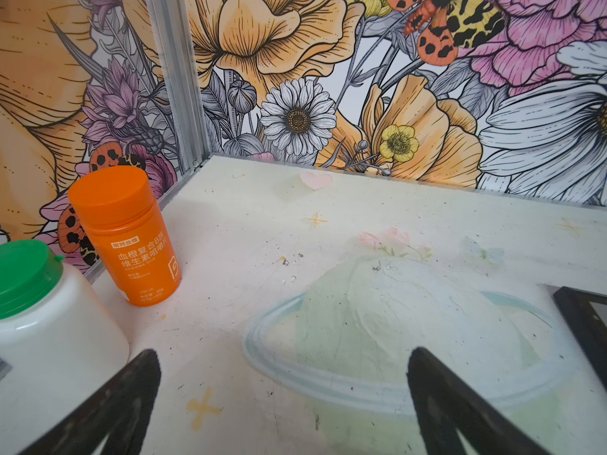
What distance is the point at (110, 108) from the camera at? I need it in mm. Around 297 mm.
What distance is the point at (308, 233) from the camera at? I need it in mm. Around 314 mm.
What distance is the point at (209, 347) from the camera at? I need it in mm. Around 206 mm.
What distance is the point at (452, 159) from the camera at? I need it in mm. Around 425 mm.
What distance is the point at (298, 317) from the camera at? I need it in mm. Around 232 mm.
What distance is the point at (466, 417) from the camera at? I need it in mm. Around 74 mm.
